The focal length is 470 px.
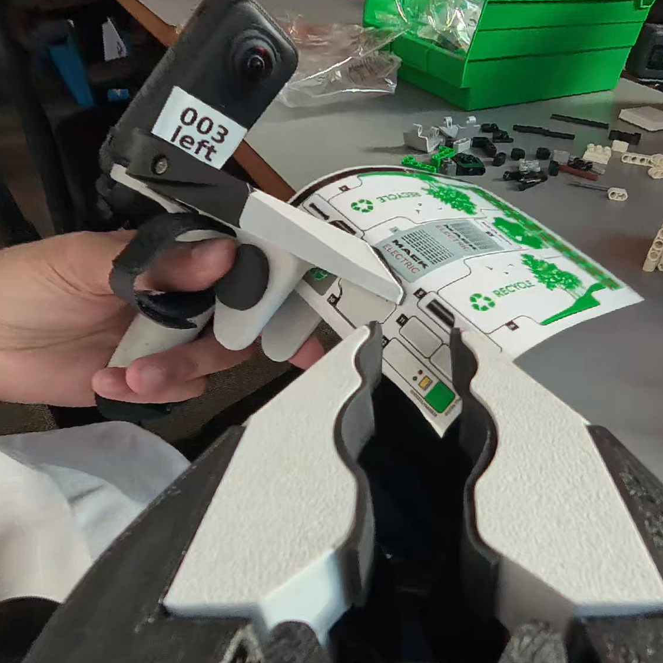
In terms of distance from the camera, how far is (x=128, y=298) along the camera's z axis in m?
0.200

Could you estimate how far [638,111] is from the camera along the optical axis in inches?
20.66

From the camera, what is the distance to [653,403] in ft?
0.673

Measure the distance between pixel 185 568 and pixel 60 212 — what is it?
1.102 m

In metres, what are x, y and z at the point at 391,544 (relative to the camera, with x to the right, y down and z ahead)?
(0.025, 0.085, 0.178)

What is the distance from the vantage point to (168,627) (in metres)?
0.062

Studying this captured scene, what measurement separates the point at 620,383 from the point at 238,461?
20.8 cm

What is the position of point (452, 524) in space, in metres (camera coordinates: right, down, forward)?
(0.049, 0.078, 0.177)

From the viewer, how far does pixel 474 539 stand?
0.216 ft

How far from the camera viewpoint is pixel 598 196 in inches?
14.96

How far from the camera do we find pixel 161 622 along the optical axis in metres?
0.063

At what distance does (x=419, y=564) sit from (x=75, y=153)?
1196 mm

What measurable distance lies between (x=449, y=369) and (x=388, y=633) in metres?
0.094

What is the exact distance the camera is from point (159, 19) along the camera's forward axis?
28.22 inches

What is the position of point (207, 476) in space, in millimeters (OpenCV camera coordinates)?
(-20, 26, 87)

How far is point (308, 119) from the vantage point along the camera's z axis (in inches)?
20.18
